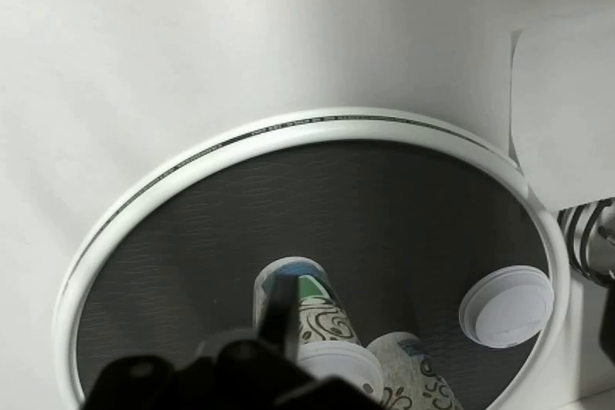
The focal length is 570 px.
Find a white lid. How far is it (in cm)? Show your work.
Pixel: (506, 306)
Edges: (462, 330), (551, 285)
Size in pixels = √((551 − 462)² + (330 − 285)²) = 100 px
Real size ≈ 8.8 cm
Depth = focal length × real size ÷ size in pixels = 570 × 8.8 ÷ 100 = 50.2 cm
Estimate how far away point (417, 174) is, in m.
0.420
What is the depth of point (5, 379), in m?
0.470
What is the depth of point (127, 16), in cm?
32.5
